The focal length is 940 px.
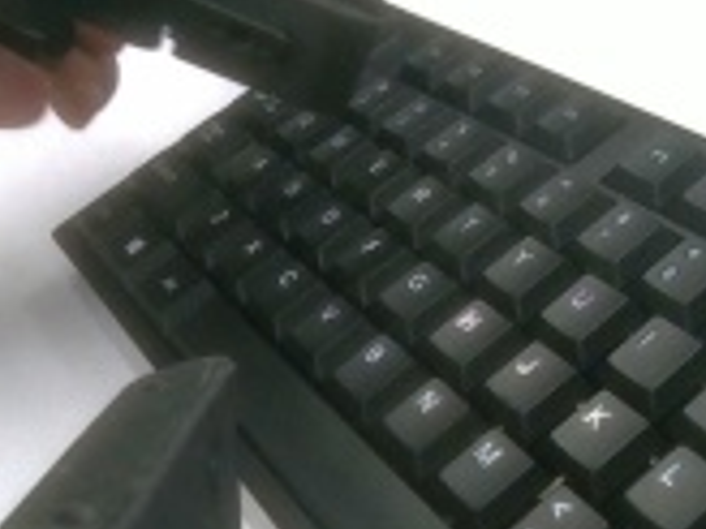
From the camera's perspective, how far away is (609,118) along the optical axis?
22.4 centimetres

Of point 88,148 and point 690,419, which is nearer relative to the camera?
point 690,419

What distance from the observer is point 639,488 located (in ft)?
0.50

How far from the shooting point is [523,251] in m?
0.20

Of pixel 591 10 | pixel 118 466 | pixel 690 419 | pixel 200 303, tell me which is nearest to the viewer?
pixel 118 466

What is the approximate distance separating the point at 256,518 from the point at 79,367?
0.08 m

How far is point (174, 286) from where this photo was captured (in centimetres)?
24.1

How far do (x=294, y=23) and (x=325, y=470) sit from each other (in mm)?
95

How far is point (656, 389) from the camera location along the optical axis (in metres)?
0.16

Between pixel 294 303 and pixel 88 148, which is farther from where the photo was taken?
pixel 88 148

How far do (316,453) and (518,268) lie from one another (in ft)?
0.19

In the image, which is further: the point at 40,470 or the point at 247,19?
the point at 40,470

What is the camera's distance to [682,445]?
0.16 m

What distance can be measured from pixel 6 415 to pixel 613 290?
16.6 cm

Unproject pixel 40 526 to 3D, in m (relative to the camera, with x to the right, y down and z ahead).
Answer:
(-0.023, 0.019, 0.069)

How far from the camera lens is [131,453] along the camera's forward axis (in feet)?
0.26

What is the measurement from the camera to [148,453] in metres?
0.08

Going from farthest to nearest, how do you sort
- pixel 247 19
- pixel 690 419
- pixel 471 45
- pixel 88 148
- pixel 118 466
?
pixel 88 148 > pixel 471 45 > pixel 247 19 > pixel 690 419 > pixel 118 466

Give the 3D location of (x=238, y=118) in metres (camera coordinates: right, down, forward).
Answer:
(-0.033, -0.043, 0.288)

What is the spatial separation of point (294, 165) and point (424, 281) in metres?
0.07

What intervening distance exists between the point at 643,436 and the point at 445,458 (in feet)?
0.12

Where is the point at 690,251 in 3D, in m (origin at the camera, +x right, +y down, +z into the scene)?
(0.068, -0.003, 0.184)

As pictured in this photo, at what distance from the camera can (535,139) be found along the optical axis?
0.764 feet
